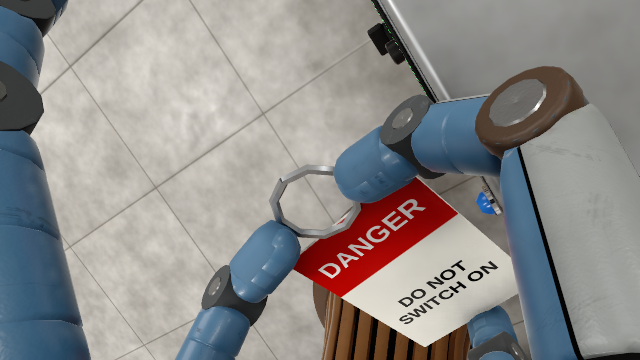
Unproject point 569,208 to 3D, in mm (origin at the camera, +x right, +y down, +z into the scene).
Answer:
(40, 5, 64)

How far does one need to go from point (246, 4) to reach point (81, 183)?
109.8 cm

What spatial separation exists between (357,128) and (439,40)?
128.9cm

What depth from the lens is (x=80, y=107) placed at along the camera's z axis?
5.607 ft

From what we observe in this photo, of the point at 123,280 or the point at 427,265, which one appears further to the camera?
the point at 123,280

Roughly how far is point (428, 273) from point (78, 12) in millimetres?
1861

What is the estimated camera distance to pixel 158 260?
1.845 m

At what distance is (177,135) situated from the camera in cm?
164.8

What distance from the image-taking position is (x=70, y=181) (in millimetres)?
1827

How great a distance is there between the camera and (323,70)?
145.2cm

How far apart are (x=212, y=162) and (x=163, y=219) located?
0.372m

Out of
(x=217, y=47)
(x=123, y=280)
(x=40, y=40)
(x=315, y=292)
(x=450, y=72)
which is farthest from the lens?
(x=123, y=280)

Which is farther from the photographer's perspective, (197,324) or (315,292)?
(315,292)

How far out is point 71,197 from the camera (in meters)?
1.851

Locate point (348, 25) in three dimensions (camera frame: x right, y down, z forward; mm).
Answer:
(98, -532, 1392)

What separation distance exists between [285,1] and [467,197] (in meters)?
0.952

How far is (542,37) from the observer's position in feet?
0.634

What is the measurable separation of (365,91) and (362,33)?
19.6 cm

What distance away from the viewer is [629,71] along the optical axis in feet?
0.622

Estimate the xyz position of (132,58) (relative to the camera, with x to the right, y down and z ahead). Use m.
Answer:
(-0.740, -0.480, 1.597)

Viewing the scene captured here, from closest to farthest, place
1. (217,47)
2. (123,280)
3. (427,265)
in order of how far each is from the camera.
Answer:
(427,265), (217,47), (123,280)

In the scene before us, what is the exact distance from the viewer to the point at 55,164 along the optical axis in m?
1.819
